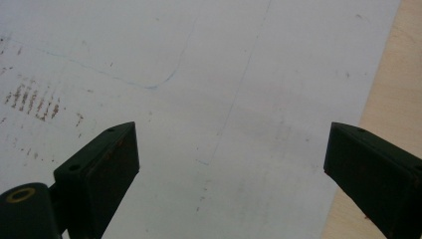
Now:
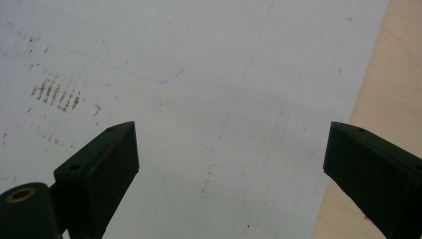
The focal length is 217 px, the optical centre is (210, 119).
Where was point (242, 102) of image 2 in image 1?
[239, 110]
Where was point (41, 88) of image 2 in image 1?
[16, 95]
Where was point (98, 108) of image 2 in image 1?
[80, 117]
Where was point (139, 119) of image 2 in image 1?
hidden
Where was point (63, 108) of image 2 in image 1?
[41, 117]
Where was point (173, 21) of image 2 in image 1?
[162, 18]
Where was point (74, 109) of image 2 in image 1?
[54, 118]
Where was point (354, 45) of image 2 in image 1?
[362, 45]
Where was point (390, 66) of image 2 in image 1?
[401, 68]
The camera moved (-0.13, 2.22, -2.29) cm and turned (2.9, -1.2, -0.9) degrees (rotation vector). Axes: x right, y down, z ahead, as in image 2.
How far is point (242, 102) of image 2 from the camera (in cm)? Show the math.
In image 1: (239, 110)
Lens distortion: small
Corrected for the turn = (239, 110) rotated by (-2.9, 1.2, 0.9) degrees = (244, 121)
Disparity in y = 121 − 102 = 19 px
Pixels from centre = 121 − 119 = 2 px
Depth = (focal length × move down − pixels from centre × move ahead) / disparity = (217 × 2.22 − 2 × (-2.29)) / 19 = (481.74 − (-4.58)) / 19 = 486.32 / 19 = 25.6 cm
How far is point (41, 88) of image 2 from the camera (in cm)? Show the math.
In image 1: (16, 95)
Lens distortion: small
Corrected for the turn = (16, 95) rotated by (-2.9, 1.2, 0.9) degrees = (25, 103)
Disparity in x = 25 − 41 = -16 px
Pixels from centre = 25 − 210 = -185 px
Depth = (focal length × move right − pixels from centre × move ahead) / disparity = (217 × (-0.13) − (-185) × (-2.29)) / (-16) = (-28.21 − 423.65) / (-16) = -451.86 / (-16) = 28.2 cm
